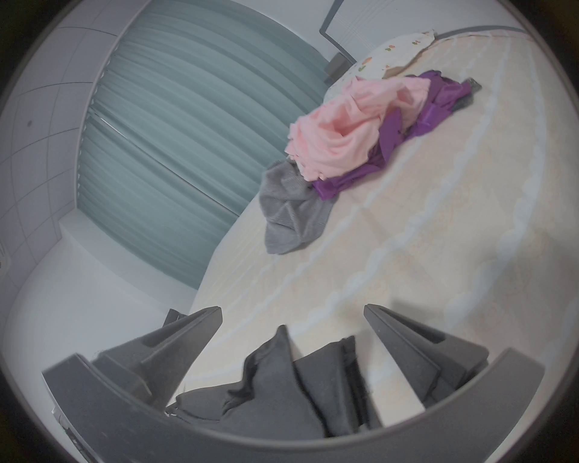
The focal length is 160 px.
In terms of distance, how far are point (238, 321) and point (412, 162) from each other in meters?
0.39

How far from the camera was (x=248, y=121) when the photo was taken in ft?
3.41

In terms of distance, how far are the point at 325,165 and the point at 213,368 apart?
1.422 ft

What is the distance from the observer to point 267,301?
0.24 meters

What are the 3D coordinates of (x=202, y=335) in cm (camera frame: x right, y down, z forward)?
(-4.5, 5.4, 6.6)

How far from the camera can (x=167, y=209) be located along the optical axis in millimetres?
1430

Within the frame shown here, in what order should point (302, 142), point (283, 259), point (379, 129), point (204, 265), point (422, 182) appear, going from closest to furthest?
point (422, 182) → point (379, 129) → point (302, 142) → point (283, 259) → point (204, 265)

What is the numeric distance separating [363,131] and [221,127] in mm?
1312

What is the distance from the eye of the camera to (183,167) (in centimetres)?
120.4

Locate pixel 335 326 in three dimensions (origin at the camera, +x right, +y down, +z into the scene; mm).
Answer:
(43, 89, 130)

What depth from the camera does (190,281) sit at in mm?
2131

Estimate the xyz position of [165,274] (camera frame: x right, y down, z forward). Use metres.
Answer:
(-1.918, 0.660, 1.993)

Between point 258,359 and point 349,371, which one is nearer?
point 349,371

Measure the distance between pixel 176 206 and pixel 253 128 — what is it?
110.7 cm

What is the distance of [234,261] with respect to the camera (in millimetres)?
569

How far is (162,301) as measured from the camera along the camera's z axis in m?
1.75

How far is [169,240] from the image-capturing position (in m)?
1.66

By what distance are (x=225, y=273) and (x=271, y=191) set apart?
18.18 inches

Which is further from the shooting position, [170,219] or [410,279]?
[170,219]

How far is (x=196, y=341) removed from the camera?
60 mm

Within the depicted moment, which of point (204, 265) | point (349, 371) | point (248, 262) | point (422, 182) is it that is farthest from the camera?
point (204, 265)

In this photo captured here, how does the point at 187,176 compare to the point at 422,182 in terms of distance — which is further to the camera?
the point at 187,176

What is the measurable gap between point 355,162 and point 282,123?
1181 mm
